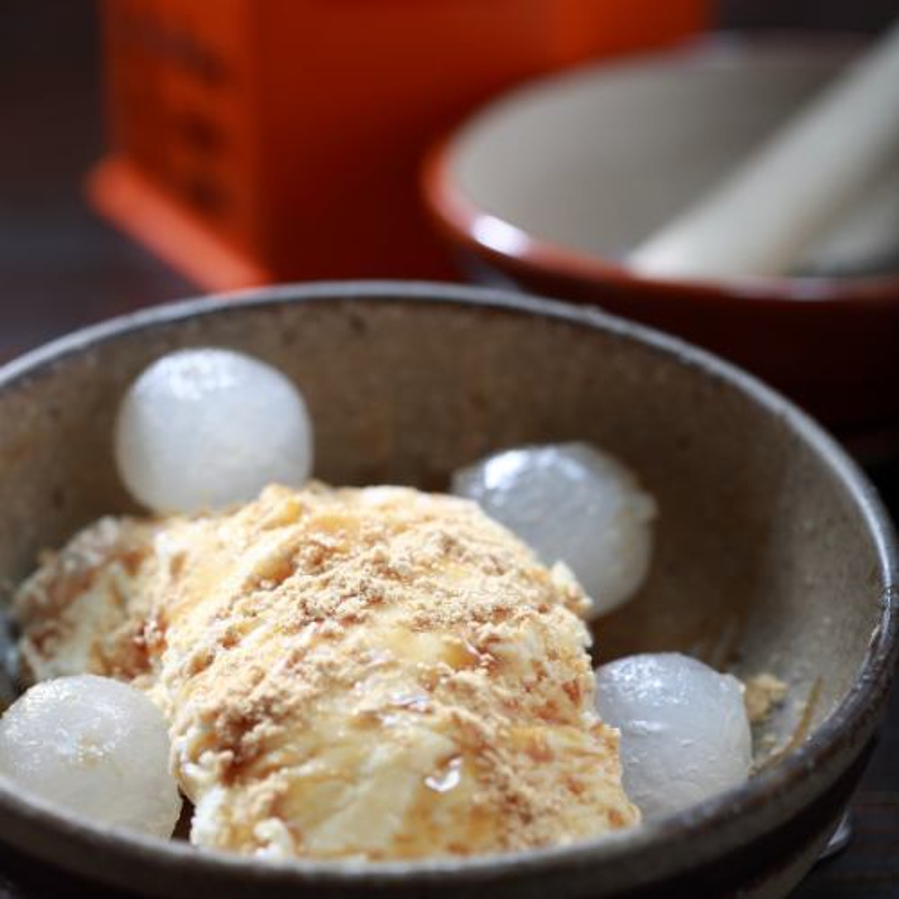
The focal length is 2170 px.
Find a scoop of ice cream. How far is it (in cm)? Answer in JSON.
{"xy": [369, 676], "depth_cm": 27.7}
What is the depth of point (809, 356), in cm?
41.4
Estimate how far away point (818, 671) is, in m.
0.310
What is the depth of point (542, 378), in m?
0.360
